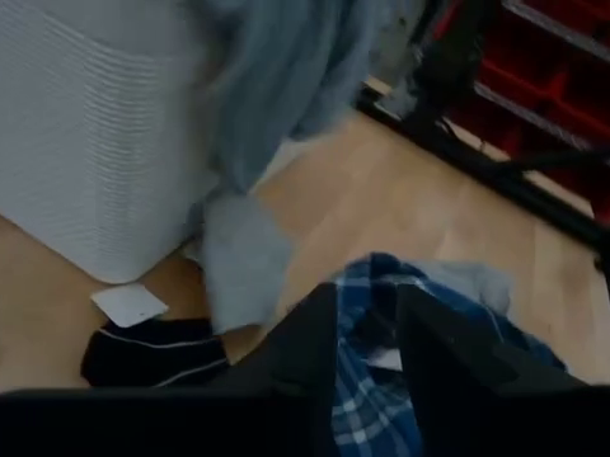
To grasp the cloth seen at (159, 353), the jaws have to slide left.
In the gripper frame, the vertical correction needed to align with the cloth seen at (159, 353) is 11.5 centimetres down.
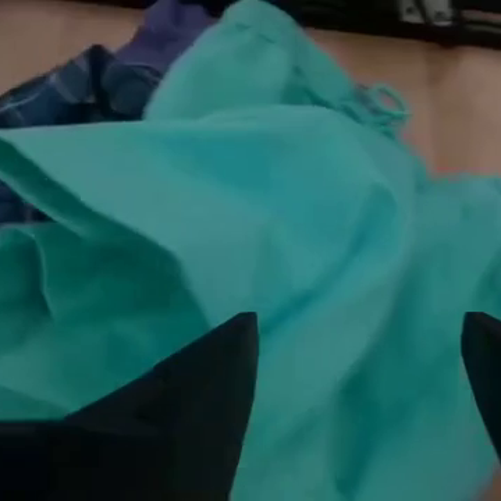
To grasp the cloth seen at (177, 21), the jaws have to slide left.
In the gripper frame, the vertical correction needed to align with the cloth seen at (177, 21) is 11.0 centimetres up.
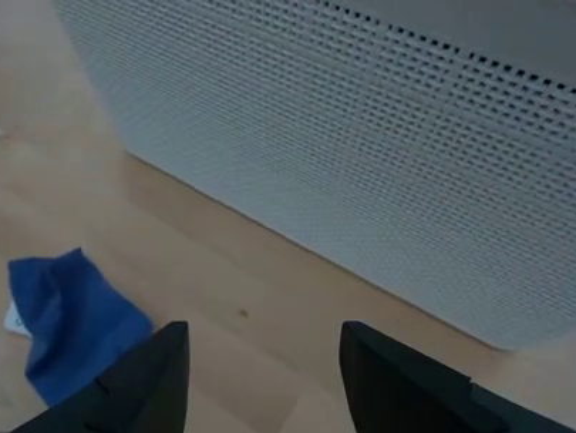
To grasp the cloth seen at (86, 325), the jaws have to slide left.
